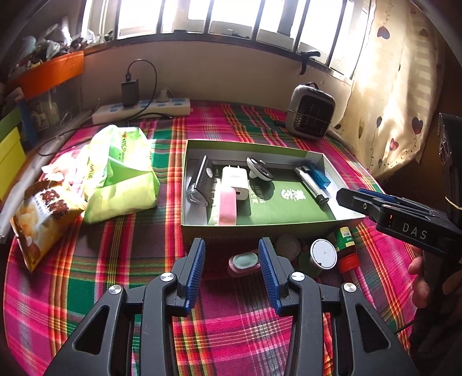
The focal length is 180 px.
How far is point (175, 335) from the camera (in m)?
0.11
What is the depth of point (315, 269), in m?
0.16
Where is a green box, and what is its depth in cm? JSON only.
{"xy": [279, 206], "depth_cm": 22.9}
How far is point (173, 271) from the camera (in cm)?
8.3
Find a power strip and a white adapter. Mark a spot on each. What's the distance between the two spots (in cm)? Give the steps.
Power strip: at (177, 106), depth ≈ 36.8 cm
White adapter: at (233, 176), depth ≈ 22.3 cm
Offset in the image plane ≈ 22.8 cm
Depth offset = 36.8 - 22.3 = 14.5 cm
Total distance = √(offset in the image plane² + depth offset²) = √(22.8² + 14.5²) = 27.0 cm
